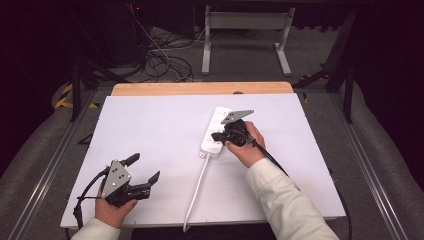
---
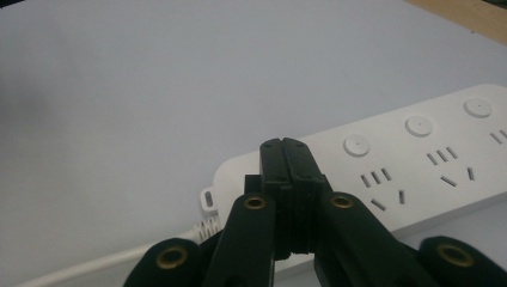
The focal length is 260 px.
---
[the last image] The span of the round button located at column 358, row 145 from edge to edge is 1.5 centimetres.
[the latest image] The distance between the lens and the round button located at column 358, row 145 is 15.4 centimetres.
